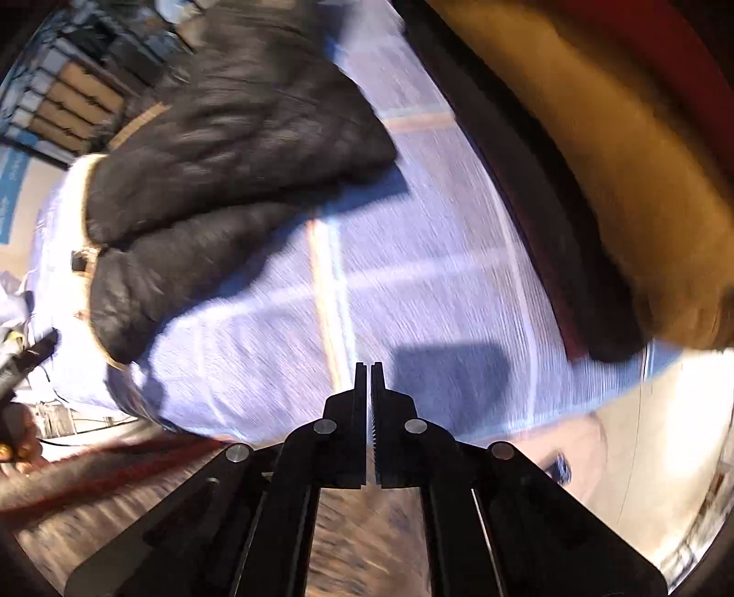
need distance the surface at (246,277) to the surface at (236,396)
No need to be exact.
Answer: 12 cm
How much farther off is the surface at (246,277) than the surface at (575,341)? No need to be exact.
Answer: 6 cm
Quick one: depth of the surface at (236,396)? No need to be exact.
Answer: 26 cm
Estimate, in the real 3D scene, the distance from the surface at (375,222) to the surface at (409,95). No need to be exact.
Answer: 17 cm
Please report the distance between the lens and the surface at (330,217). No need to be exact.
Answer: 26 cm
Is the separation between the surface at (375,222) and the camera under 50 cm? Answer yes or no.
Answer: yes
